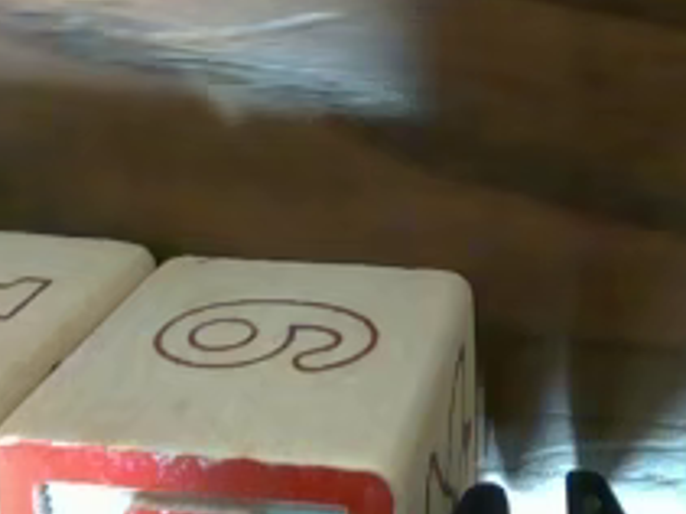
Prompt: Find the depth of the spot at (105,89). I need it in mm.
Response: 99 millimetres

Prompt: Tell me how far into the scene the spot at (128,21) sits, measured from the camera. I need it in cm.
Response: 9.5 centimetres

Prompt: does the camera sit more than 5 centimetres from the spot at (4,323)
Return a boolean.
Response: true

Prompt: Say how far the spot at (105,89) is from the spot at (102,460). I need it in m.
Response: 0.035 metres

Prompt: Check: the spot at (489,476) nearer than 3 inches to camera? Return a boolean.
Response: false

